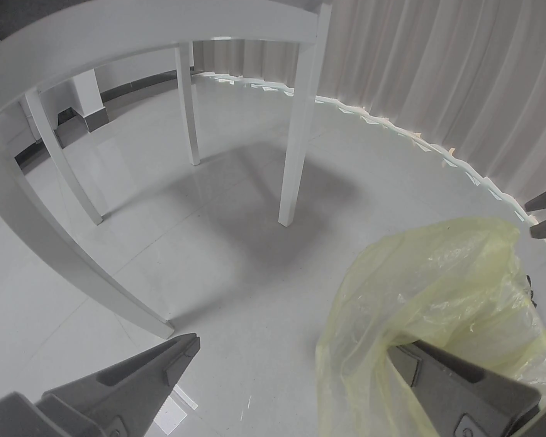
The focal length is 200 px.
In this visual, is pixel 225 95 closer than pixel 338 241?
No

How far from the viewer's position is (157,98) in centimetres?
118.8

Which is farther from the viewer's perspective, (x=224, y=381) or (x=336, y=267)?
(x=336, y=267)

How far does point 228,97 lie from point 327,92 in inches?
26.31

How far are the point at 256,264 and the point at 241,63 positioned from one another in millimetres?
1782

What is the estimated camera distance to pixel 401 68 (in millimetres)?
859

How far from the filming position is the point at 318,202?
529 millimetres

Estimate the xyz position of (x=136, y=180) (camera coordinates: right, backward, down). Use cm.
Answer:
(-42.5, -55.2, -12.4)

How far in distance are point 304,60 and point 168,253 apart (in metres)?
0.417

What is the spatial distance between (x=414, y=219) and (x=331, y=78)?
113.4cm

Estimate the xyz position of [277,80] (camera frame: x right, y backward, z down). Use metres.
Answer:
(0.023, -1.399, -1.077)

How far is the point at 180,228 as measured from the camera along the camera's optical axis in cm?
43.8

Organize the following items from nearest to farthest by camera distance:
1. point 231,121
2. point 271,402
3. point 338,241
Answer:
point 271,402 < point 338,241 < point 231,121

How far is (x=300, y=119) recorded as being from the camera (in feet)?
0.947

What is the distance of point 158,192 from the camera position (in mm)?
519

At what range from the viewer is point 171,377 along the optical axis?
0.064 m

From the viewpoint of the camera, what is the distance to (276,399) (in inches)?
8.97

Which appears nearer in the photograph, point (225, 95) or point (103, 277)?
point (103, 277)

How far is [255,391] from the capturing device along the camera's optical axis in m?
0.235

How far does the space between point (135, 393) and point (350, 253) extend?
0.439m

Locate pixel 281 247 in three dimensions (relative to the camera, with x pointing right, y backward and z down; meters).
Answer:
(0.018, -0.421, 0.062)

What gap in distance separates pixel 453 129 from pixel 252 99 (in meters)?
1.227

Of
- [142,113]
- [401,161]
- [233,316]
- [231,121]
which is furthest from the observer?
[142,113]
